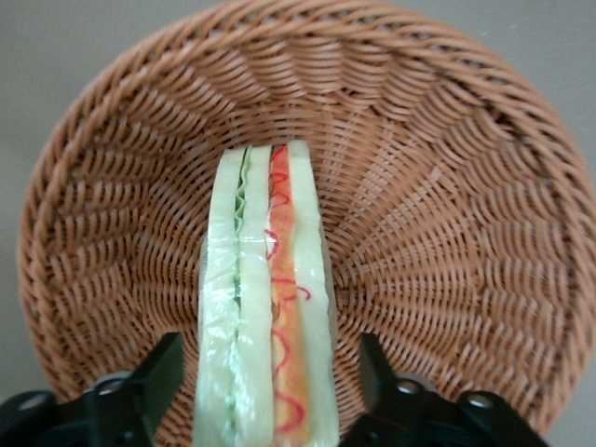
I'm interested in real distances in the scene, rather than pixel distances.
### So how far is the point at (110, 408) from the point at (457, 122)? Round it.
About 18 centimeters

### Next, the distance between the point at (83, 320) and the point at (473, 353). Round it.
About 23 centimeters

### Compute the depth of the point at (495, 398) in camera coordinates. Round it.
About 10 centimeters

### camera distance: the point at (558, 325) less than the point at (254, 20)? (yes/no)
No

